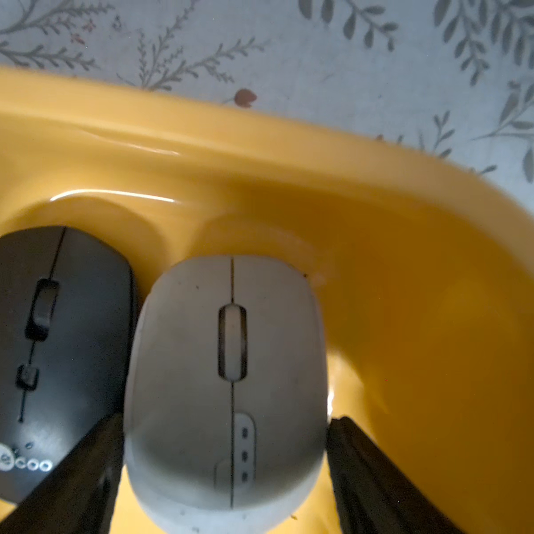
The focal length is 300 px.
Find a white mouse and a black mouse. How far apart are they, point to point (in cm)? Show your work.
White mouse: at (225, 412), depth ≈ 8.5 cm
Black mouse: at (50, 319), depth ≈ 9.4 cm
Gap in the image plane ≈ 5.9 cm
Depth gap = 9.4 − 8.5 = 0.9 cm
Total distance = √(gap in the image plane² + depth gap²) = √(5.9² + 0.9²) = 6.0 cm
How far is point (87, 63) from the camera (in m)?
0.105
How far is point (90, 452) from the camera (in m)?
0.077
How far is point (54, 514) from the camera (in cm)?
6.1
